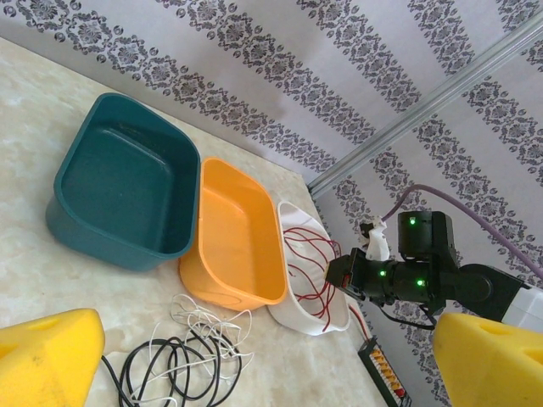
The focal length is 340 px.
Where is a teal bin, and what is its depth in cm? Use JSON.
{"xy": [123, 205], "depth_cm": 44.6}
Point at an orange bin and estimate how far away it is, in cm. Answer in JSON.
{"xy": [232, 269], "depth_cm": 53.2}
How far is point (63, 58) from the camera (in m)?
0.504
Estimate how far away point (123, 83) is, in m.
0.569
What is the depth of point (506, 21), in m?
0.707
